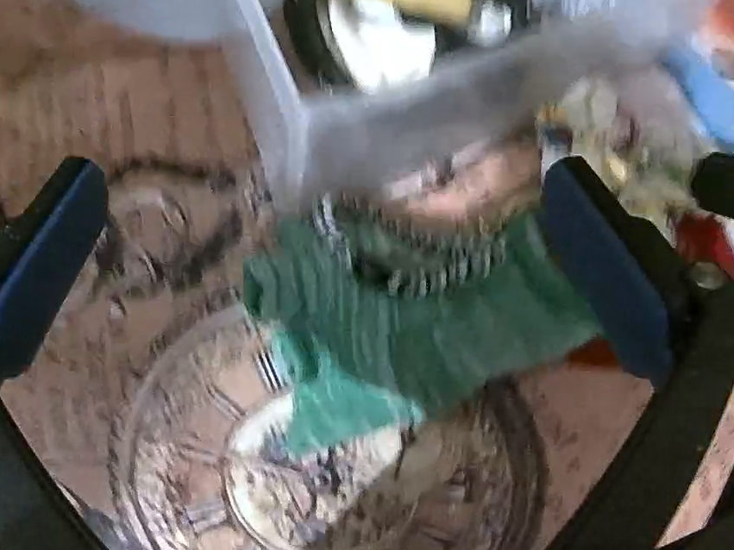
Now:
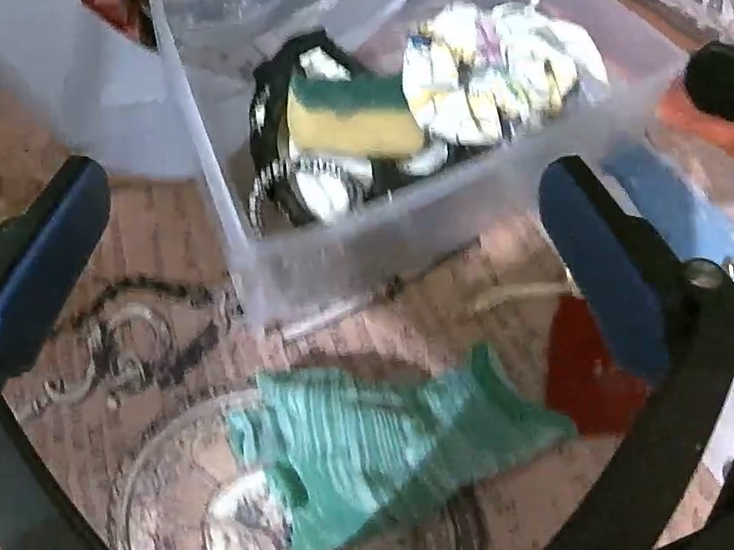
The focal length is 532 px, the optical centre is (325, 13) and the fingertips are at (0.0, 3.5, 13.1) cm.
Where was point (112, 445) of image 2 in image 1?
[115, 363]
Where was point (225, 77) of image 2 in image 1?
out of view
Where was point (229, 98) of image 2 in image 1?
out of view
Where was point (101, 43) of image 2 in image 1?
out of view
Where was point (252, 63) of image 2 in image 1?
out of view
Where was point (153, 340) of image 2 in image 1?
[165, 233]
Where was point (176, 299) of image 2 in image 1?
[194, 183]
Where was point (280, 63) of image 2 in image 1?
out of view
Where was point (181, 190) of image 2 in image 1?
[202, 58]
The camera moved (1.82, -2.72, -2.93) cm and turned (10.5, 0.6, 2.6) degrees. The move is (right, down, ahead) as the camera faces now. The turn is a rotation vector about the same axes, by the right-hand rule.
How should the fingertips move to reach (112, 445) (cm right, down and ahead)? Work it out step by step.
Match in image 1: (115, 363)
Lens distortion: too large to triangulate
Estimated depth ≈ 14.2 cm
Right of the camera ≈ -8.3 cm
Down from the camera ≈ 16.8 cm
Offset = (right, down, depth) - fingertips = (-8.3, 16.8, 14.2) - (0.0, 3.5, 13.1) = (-8.3, 13.3, 1.1) cm
If I closed now, would that point be between the fingertips? no
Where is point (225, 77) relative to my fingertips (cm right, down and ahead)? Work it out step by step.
Match in image 1: out of view, so can't triangulate
Estimated depth ≈ 32.9 cm
Right of the camera = (x - centre x) · depth / focal length = (225 - 325) · 32.9 / 532 = -6.2 cm
Down from the camera = (y - centre y) · depth / focal length = (77 - 13) · 32.9 / 532 = 4.0 cm
Offset = (right, down, depth) - fingertips = (-6.2, 4.0, 32.9) - (0.0, 3.5, 13.1) = (-6.2, 0.5, 19.8) cm
If I closed now, would that point be between the fingertips? no
